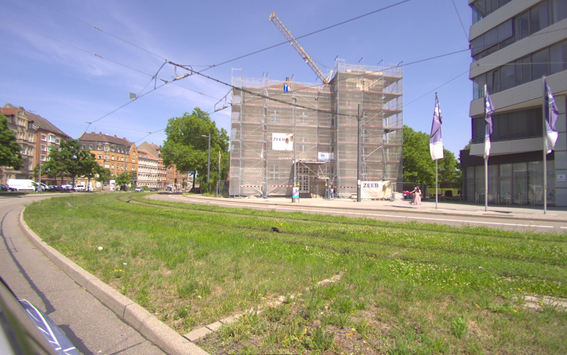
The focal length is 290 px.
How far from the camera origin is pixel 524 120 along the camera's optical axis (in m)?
25.6

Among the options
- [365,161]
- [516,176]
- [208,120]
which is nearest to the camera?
[516,176]

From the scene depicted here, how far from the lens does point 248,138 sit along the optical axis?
3521cm

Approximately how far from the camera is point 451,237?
8219mm

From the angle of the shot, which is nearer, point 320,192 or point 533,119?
point 533,119

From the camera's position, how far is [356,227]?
35.3 feet

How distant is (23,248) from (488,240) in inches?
463

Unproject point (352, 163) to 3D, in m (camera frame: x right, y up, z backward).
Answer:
(8.87, 1.50, -35.74)

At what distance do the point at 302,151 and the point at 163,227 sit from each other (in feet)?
91.5

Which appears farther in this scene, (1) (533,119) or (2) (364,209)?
(1) (533,119)

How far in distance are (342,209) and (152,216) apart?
11.3 metres

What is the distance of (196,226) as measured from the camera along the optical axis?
35.6ft

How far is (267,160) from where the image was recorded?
3397cm

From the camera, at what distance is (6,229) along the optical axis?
10.6 m

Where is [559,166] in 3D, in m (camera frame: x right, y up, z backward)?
(21.05, 0.73, -22.16)

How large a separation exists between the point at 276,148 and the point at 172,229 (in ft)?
81.5

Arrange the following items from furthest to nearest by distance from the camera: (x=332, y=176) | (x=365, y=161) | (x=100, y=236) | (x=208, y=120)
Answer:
1. (x=208, y=120)
2. (x=332, y=176)
3. (x=365, y=161)
4. (x=100, y=236)

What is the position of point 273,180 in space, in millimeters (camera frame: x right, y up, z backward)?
(-689, -515, -35784)

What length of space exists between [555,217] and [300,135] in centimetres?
2429

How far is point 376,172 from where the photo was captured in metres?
36.3

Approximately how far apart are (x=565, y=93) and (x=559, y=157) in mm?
4555

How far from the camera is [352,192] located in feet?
117

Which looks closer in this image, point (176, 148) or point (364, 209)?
point (364, 209)
